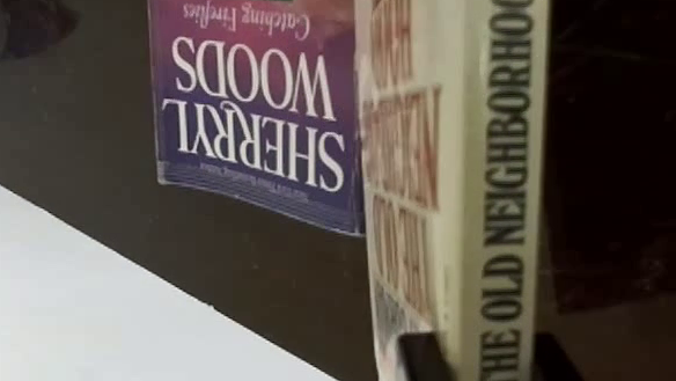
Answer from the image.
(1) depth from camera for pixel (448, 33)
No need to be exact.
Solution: 0.15 metres
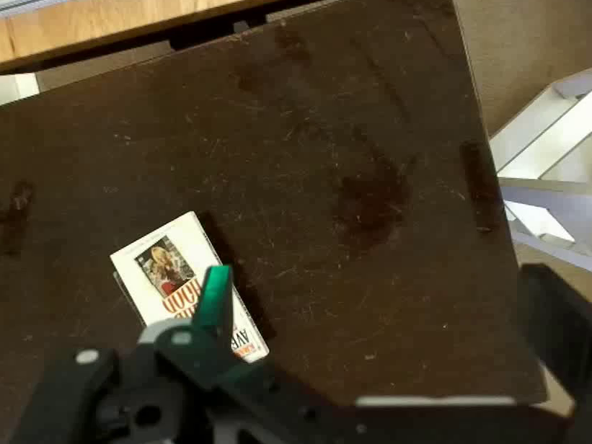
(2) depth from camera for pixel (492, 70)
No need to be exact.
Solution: 1.35 metres
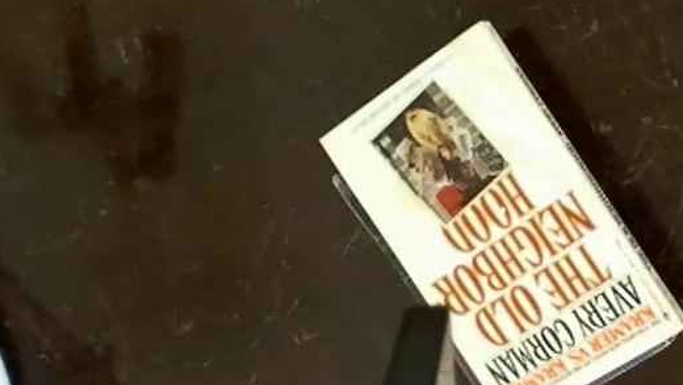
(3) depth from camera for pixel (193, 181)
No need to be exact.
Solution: 0.61 metres
